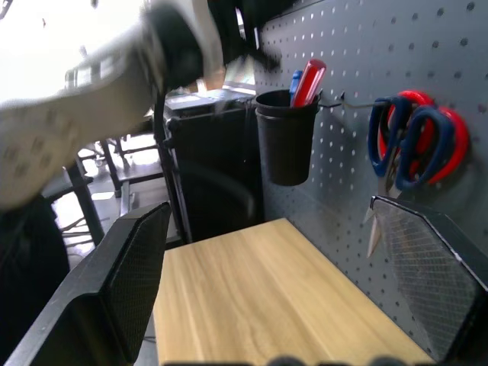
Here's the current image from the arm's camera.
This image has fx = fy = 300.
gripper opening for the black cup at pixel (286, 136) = 0.070 m
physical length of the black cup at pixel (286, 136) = 0.127 m
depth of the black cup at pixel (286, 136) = 0.375 m
